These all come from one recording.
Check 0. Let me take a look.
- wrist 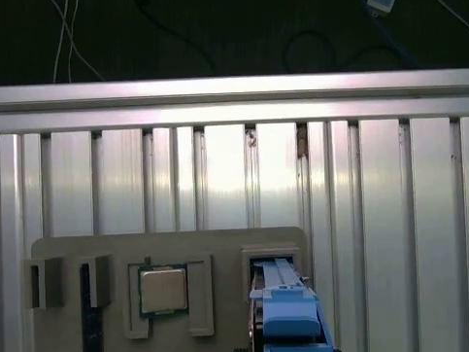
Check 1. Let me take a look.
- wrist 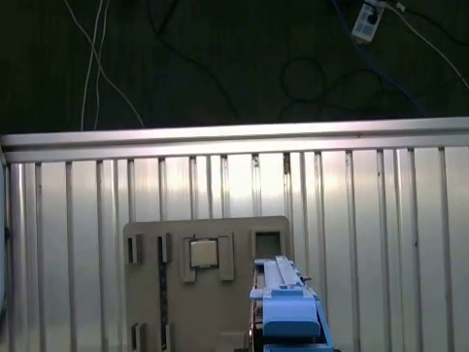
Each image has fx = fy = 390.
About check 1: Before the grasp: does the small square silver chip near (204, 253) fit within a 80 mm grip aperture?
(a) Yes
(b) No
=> (a) Yes
